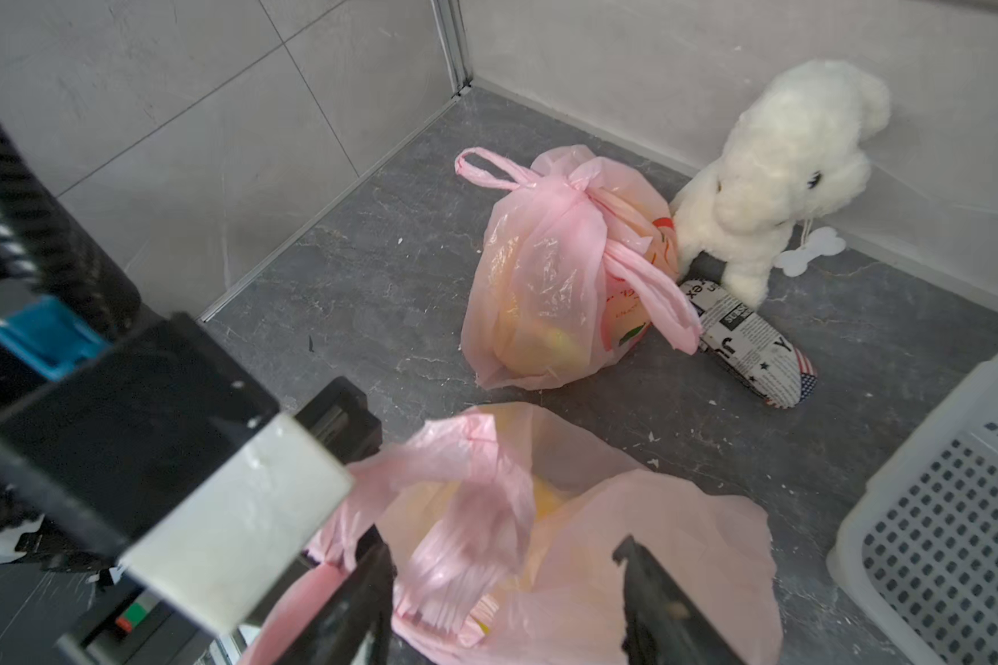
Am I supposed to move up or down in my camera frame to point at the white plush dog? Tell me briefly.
Up, in its own frame.
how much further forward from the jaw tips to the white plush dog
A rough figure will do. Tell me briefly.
Approximately 256 mm.
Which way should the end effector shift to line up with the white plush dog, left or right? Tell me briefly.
My answer: right.
